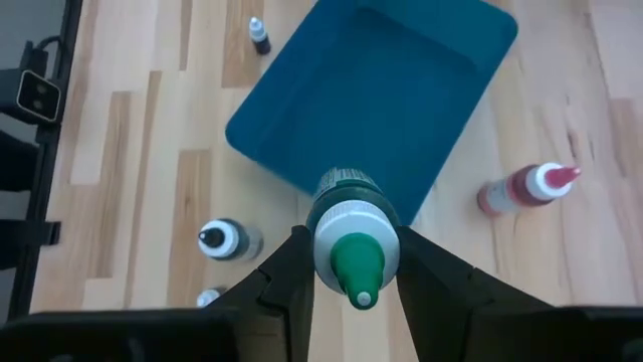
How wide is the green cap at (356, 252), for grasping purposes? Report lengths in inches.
approximately 0.5 inches

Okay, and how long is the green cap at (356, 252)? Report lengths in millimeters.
approximately 21 millimeters

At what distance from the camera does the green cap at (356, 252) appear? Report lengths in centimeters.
approximately 9.0 centimeters

